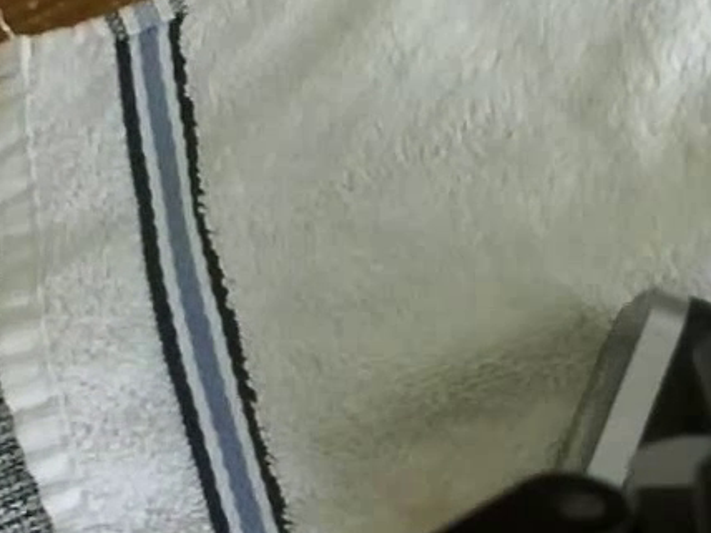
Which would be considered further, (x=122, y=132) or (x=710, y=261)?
(x=122, y=132)

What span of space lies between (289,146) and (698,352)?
0.130 m

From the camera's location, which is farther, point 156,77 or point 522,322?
point 156,77

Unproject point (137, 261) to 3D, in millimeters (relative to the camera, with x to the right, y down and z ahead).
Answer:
(-48, -1, 282)

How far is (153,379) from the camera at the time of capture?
0.901ft

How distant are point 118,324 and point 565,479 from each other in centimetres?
17.3

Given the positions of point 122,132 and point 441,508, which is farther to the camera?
point 122,132

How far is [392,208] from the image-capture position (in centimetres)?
26.4

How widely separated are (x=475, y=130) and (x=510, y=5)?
29 mm

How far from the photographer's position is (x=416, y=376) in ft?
0.832

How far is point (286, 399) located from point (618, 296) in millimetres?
74

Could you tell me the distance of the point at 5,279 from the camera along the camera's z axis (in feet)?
0.954

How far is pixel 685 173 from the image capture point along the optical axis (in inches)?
9.53

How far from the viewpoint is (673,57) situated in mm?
247

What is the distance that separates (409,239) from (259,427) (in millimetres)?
51

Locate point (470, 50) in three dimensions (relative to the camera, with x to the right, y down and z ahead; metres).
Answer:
(0.025, -0.047, 0.264)

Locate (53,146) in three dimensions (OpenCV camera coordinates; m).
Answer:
(-0.068, -0.028, 0.295)

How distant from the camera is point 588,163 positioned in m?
0.250

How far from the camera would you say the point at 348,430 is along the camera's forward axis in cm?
25.7

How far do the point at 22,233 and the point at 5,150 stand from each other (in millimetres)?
21

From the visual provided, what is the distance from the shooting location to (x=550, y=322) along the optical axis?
0.246 m
